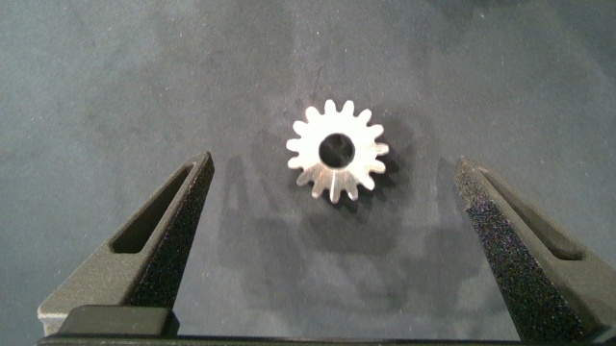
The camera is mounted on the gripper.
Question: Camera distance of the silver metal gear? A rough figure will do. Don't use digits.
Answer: Thirteen centimetres.

